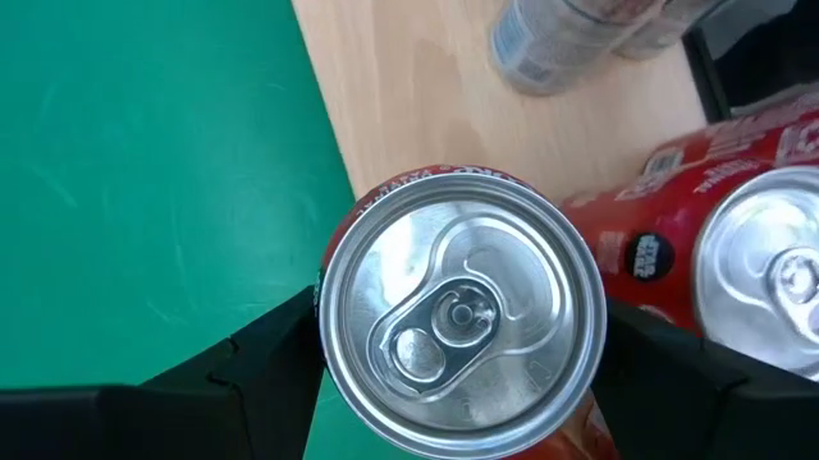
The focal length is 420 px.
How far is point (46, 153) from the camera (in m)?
0.23
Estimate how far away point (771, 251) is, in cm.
9.0
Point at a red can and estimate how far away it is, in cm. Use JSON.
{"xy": [774, 134], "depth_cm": 14.0}
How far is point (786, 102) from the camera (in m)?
0.15
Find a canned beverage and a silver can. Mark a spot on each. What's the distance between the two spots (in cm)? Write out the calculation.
Canned beverage: pixel (462, 300), depth: about 8.3 cm
Silver can: pixel (755, 267), depth: about 9.2 cm
Offset across the image: about 6.7 cm
Depth offset = 9.2 - 8.3 = 0.9 cm
Distance = sqrt(offset across the image^2 + depth offset^2) = sqrt(6.7^2 + 0.9^2) = 6.8 cm
